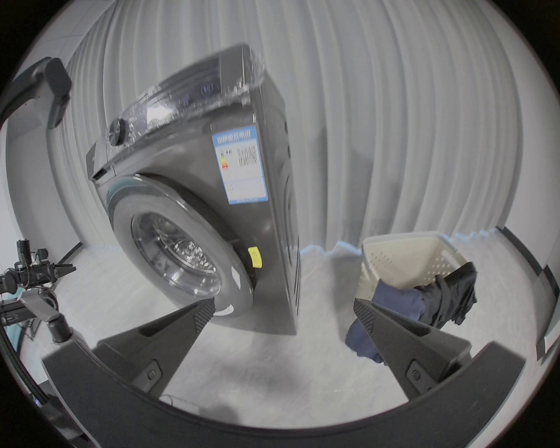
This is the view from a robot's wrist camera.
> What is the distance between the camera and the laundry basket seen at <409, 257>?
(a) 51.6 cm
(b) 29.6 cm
(a) 51.6 cm
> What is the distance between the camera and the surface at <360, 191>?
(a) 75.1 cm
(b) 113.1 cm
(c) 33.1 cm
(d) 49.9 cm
(a) 75.1 cm
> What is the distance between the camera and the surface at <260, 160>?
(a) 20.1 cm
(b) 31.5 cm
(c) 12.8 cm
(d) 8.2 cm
(a) 20.1 cm
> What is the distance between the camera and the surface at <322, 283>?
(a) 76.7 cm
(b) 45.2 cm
(a) 76.7 cm
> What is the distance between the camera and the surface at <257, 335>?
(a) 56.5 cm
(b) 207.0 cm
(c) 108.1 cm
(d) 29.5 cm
(a) 56.5 cm
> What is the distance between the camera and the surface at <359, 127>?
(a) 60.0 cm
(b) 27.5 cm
(a) 60.0 cm
